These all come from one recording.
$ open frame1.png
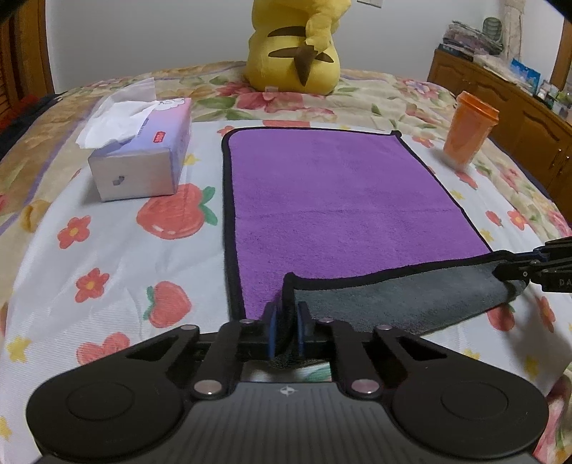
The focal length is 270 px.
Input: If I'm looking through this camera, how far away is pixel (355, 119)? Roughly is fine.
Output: 491 mm.
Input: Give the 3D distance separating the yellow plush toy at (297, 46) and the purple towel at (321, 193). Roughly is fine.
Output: 424 mm.
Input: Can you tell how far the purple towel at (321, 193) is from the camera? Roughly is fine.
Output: 269 mm.
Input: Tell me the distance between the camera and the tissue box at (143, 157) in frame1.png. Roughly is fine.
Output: 207 mm.
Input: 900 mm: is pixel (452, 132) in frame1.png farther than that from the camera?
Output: No.
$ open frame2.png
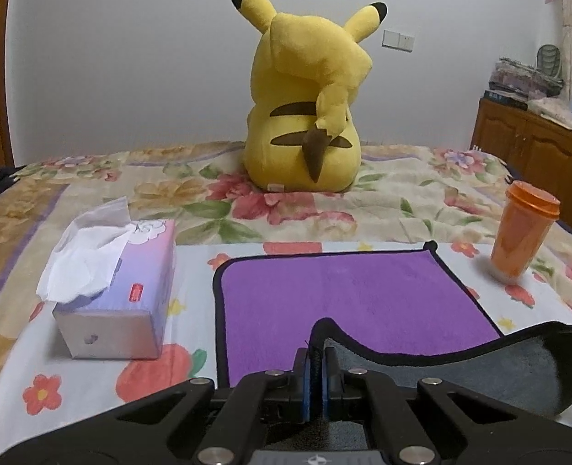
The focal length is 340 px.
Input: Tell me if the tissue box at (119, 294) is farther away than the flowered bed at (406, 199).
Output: No.
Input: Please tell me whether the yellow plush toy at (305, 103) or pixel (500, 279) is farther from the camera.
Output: The yellow plush toy at (305, 103).
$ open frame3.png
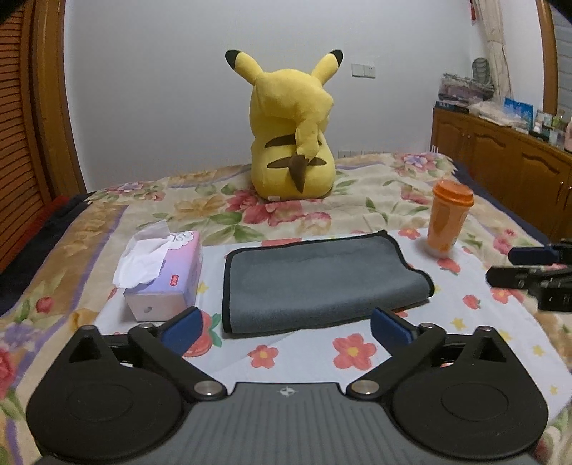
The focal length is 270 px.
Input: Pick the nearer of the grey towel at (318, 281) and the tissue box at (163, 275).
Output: The tissue box.
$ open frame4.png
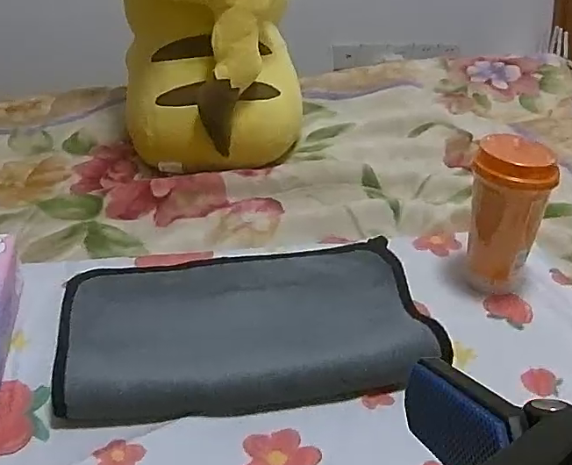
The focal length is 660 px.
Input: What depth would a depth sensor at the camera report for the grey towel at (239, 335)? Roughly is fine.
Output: 508 mm.
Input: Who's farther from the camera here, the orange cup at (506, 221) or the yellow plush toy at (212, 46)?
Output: The yellow plush toy.
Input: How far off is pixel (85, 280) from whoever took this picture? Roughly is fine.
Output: 569 mm.
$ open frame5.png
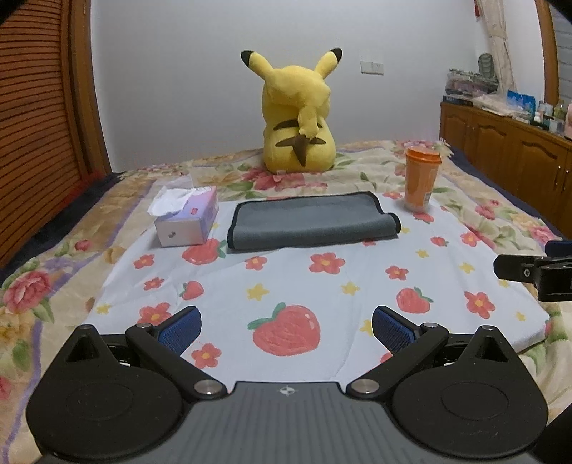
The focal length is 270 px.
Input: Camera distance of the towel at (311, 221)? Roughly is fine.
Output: 472 mm.
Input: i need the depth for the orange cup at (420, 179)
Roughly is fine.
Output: 488 mm.
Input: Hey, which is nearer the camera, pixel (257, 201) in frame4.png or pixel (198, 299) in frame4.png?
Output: Pixel (198, 299) in frame4.png.
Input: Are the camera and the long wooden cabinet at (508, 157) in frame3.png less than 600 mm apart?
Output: No.
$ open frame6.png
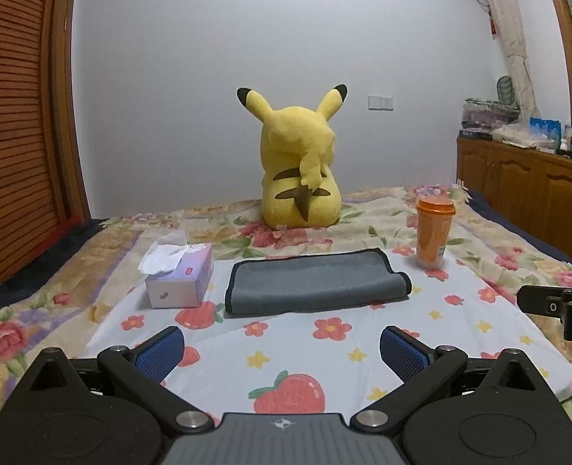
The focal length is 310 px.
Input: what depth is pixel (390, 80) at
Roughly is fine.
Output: 1675 mm.
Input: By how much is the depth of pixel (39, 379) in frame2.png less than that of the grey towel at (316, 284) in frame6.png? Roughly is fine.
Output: 275 mm.
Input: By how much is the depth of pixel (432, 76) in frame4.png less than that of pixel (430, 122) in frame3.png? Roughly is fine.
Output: 491 mm.
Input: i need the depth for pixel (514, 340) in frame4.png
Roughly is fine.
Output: 534 mm.
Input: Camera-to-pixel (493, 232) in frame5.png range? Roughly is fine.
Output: 470 mm.
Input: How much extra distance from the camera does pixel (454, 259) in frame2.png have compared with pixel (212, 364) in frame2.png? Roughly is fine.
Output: 181 mm.
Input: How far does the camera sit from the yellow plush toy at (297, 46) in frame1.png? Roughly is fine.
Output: 457 mm.
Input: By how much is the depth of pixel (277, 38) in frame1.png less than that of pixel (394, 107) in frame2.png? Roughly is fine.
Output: 1164 mm.
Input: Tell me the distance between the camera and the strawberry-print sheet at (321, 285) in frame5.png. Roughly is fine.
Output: 355 mm.
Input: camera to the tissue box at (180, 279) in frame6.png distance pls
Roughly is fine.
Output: 458 mm.
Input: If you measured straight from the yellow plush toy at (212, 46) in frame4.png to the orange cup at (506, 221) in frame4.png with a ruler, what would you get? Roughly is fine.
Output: 395 mm.
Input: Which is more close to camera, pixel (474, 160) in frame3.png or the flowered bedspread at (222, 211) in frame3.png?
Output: The flowered bedspread at (222, 211) in frame3.png.
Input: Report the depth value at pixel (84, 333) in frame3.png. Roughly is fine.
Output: 75 mm.
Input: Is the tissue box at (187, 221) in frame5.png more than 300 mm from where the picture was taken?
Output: Yes.
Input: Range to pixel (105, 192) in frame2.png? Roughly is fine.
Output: 607 mm.
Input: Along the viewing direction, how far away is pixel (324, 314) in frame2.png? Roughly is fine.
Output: 318 mm.
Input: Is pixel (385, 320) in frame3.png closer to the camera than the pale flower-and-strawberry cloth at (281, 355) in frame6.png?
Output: Yes.
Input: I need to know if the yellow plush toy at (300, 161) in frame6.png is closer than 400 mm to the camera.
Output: No.
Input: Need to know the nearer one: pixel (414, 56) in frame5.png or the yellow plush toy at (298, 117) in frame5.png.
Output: The yellow plush toy at (298, 117) in frame5.png.
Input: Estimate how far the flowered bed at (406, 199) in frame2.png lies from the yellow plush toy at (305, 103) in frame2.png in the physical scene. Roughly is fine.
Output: 278 mm.
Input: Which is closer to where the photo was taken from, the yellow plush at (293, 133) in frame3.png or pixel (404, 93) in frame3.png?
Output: The yellow plush at (293, 133) in frame3.png.
